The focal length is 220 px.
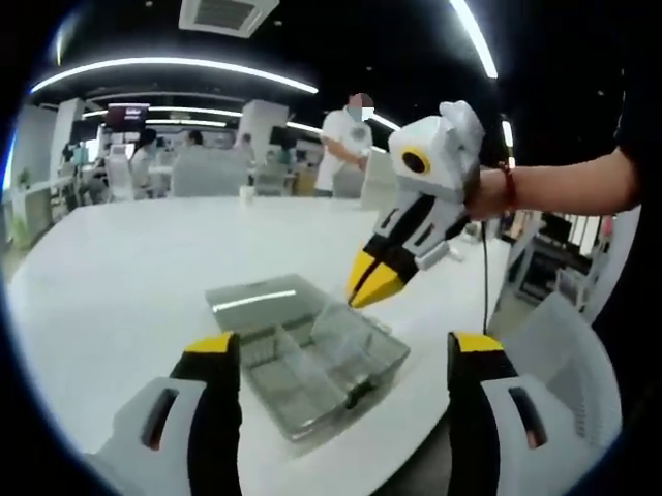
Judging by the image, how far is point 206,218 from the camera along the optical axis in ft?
2.144

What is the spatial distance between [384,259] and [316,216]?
771 mm

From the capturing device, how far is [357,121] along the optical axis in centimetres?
146.7

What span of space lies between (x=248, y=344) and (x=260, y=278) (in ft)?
0.665

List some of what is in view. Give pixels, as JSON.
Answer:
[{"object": "box", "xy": [309, 357]}]

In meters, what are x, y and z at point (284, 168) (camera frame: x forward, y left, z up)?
(2.969, 0.793, 1.030)

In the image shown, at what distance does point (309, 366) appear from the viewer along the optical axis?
181 mm

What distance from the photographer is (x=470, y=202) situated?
187 millimetres

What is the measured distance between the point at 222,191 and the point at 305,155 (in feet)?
11.860

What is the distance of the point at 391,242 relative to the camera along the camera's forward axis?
0.204m

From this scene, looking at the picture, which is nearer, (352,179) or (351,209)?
(351,209)

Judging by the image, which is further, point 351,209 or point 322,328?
point 351,209

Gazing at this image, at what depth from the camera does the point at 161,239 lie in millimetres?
439

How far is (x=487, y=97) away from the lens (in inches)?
98.35

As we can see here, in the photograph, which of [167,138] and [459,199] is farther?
[167,138]

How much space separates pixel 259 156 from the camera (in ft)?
14.367

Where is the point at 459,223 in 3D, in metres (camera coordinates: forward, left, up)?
(0.173, -0.105, 0.015)

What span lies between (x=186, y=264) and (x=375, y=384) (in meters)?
0.411
